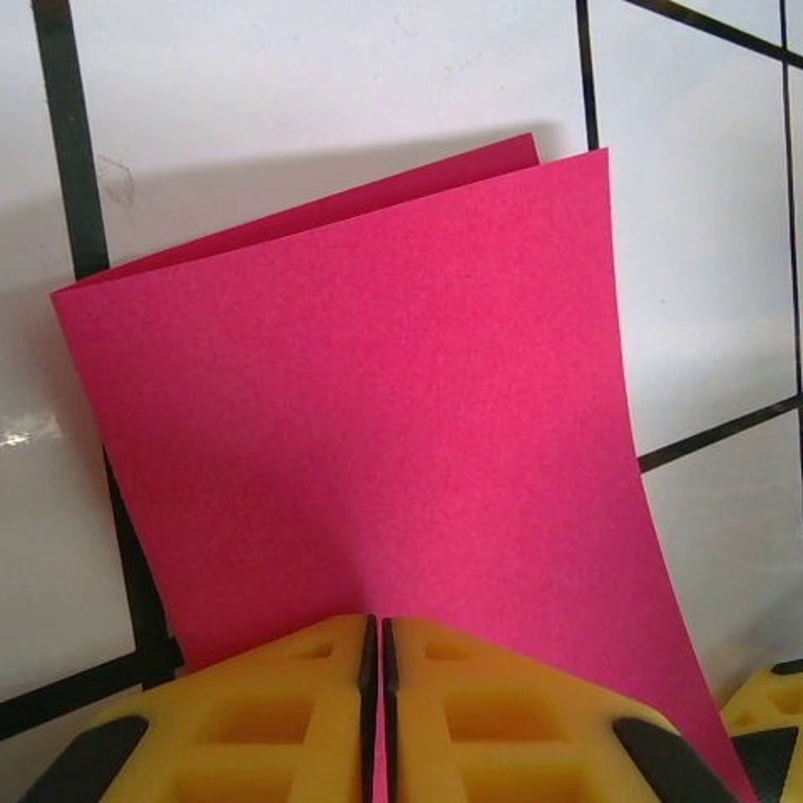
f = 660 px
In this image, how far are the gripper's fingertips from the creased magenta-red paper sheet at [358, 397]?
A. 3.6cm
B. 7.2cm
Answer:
A.
